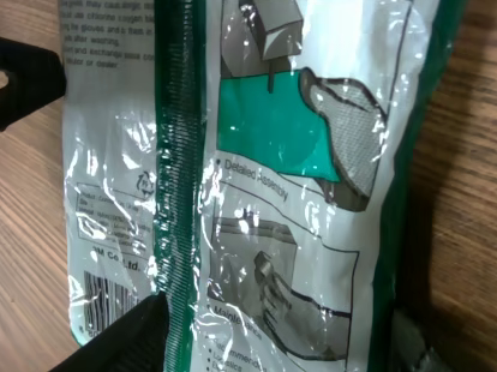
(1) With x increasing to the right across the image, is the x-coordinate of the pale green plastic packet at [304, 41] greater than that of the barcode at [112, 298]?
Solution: yes
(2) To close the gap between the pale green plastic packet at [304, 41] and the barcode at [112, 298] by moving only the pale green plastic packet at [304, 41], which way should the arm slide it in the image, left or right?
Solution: left
